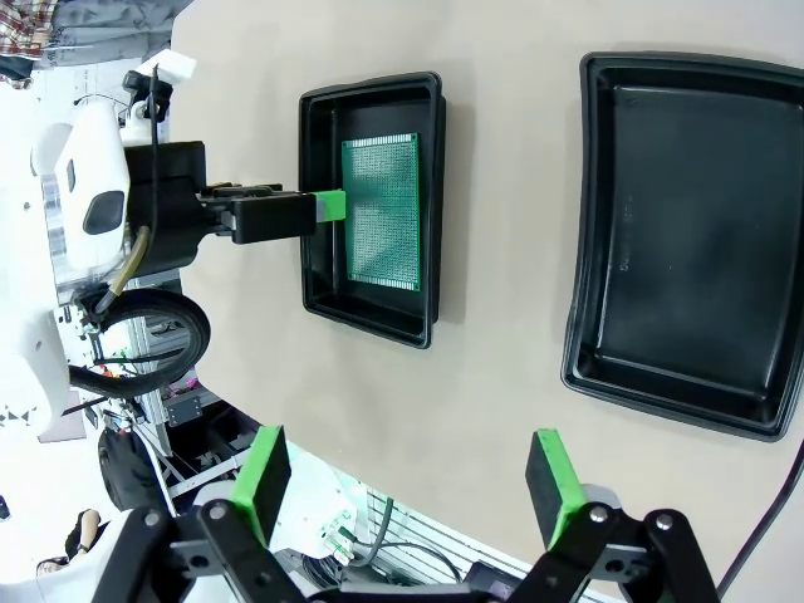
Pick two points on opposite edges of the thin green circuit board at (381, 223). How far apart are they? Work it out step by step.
True size ≈ 12.0 cm
Edges: (379, 137), (383, 285)
Size in the image = √((383 − 379)² + (285 − 137)²) = 148 px
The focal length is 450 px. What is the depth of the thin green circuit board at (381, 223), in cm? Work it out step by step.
Depth = focal length × true size ÷ size in the image = 450 × 12.0 ÷ 148 = 36.5 cm
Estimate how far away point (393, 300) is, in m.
0.367
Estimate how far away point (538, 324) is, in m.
0.289
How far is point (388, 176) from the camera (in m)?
0.339
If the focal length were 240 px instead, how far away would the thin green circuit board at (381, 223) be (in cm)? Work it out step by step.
Depth = focal length × true size ÷ size in the image = 240 × 12.0 ÷ 148 = 19.5 cm
